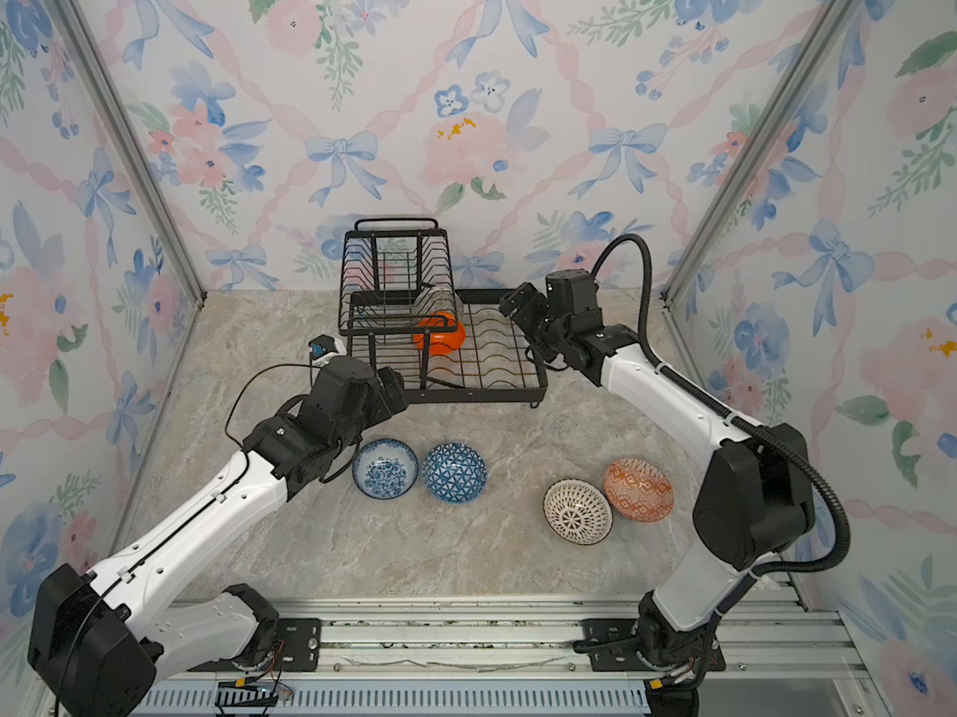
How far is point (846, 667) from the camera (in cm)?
74.2
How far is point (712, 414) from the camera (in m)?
0.517
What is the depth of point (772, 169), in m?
0.926
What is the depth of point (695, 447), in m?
0.517
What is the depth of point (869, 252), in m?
0.730
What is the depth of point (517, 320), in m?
0.800
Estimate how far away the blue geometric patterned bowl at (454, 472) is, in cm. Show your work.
Edges: (426, 486), (482, 458)
Real span: about 11.4 cm
Span in the image = sqrt((482 - 426)^2 + (486 - 458)^2) = 63 px
Focal length: about 500 px
Distance = focal length * real span / span in the image = 500 * 11.4 / 63 = 90.5 cm
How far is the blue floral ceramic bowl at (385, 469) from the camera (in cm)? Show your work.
Edges: (362, 492), (408, 446)
Real span: about 11.7 cm
Span in the image = sqrt((408 - 362)^2 + (492 - 446)^2) = 65 px
Distance = focal length * real span / span in the image = 500 * 11.7 / 65 = 90.0 cm
